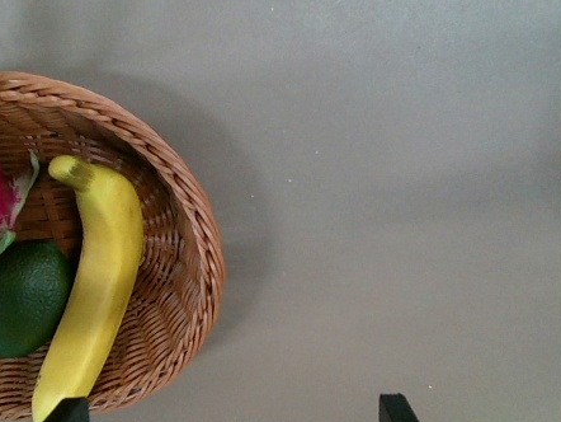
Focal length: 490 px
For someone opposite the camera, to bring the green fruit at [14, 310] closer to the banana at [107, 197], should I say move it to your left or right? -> left
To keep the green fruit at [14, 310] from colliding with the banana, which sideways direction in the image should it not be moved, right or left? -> right
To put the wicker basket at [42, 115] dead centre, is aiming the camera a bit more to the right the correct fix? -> no
